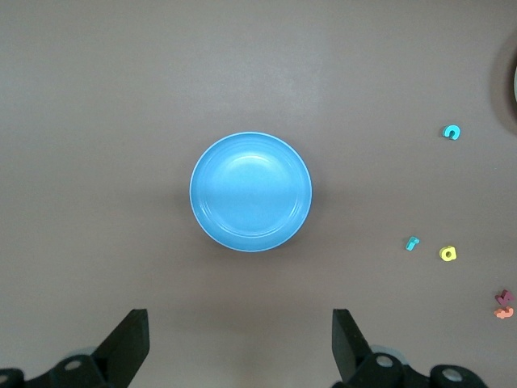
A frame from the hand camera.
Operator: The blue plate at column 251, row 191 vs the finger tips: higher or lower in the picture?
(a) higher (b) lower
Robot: a
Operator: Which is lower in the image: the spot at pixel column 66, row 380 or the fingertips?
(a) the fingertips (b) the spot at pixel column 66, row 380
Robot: b
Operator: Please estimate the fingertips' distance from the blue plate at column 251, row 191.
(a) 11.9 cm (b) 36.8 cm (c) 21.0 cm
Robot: b
